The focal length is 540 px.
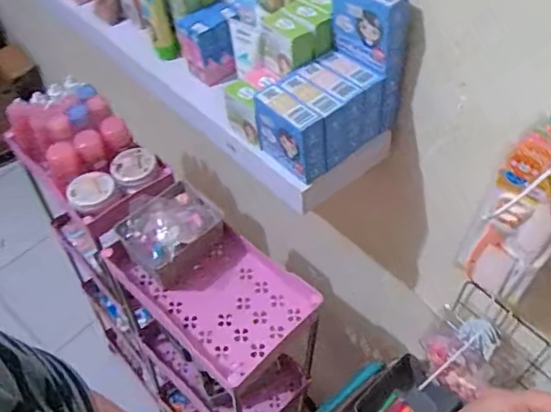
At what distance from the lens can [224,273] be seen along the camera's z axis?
82.0 cm

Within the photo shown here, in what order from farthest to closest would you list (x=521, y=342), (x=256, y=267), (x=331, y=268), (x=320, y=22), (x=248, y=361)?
(x=331, y=268) → (x=256, y=267) → (x=248, y=361) → (x=521, y=342) → (x=320, y=22)

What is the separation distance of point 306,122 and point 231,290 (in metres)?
0.341

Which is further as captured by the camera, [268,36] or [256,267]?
[256,267]

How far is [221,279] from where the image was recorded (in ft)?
2.674

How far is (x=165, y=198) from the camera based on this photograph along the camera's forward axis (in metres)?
0.820

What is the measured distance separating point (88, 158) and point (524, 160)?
68.2cm

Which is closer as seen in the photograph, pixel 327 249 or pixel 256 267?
pixel 256 267

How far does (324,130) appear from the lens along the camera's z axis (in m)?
0.574

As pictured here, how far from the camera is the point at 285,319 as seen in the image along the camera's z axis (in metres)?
0.771

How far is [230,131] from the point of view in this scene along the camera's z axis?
2.192ft

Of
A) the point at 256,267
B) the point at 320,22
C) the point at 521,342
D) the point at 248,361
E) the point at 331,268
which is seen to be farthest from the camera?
the point at 331,268

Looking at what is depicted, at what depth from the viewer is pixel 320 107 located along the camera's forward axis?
56.5cm

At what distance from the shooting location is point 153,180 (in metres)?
0.886

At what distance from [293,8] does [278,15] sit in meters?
0.019

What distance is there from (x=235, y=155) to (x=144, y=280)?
0.265 metres

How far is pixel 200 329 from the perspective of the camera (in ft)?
2.521

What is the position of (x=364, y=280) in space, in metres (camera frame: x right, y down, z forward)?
(0.166, 0.140, 1.013)

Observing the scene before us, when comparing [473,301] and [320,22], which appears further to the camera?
[473,301]

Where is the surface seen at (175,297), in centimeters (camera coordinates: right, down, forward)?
(-14.7, 13.5, 79.7)

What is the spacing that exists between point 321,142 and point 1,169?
150.3cm

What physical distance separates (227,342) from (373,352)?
341 mm

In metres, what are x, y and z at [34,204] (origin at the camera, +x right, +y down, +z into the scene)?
(-0.824, -0.005, 1.843)
